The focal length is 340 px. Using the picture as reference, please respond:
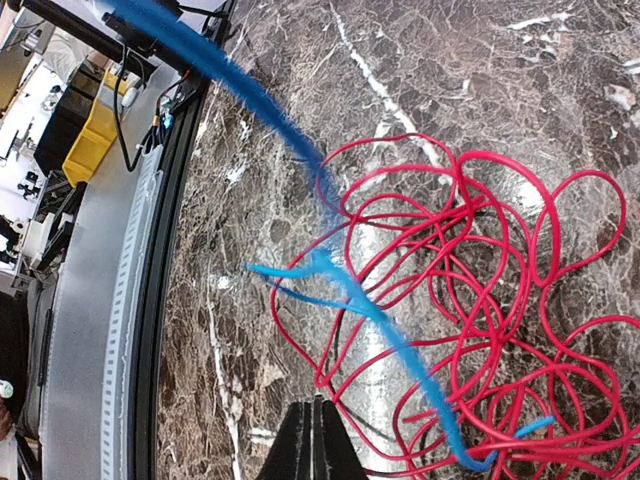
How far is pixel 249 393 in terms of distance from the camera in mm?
179

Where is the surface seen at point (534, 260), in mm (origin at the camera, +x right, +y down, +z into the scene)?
(84, 7, 110)

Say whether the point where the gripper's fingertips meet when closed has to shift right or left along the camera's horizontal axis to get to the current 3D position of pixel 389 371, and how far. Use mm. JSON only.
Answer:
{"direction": "right", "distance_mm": 33}

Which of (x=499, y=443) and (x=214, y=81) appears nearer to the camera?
(x=499, y=443)

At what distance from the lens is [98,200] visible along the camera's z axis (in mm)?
543

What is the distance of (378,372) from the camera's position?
0.139 metres

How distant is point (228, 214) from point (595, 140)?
0.232 meters

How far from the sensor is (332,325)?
0.162 metres

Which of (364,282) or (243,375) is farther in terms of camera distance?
(243,375)

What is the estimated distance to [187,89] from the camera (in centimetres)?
40.2

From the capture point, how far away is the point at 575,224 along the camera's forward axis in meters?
0.105

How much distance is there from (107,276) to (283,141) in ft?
0.977

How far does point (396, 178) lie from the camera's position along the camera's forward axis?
167 millimetres

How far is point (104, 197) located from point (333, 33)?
47.0 cm

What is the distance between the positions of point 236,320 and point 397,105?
6.31 inches

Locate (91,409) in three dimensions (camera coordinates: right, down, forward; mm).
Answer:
(-254, 195, 308)

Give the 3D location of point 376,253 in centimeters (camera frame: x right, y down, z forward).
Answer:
(3.1, 0.6, 16.0)

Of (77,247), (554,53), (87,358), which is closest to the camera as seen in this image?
(554,53)

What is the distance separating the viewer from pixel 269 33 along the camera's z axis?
333mm

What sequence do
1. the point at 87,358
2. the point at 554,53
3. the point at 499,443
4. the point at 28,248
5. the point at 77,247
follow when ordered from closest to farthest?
the point at 499,443 < the point at 554,53 < the point at 87,358 < the point at 77,247 < the point at 28,248

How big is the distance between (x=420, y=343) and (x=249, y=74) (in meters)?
0.301

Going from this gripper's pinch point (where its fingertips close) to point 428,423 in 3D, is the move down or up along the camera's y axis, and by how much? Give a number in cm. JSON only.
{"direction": "down", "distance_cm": 2.0}

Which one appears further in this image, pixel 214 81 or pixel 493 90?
pixel 214 81

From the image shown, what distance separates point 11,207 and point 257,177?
343.8 cm

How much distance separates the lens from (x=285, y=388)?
16.5cm

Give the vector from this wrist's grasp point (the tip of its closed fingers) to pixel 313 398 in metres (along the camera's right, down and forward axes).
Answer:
(0.001, 0.024, 0.059)

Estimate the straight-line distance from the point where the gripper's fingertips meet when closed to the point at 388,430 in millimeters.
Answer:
53
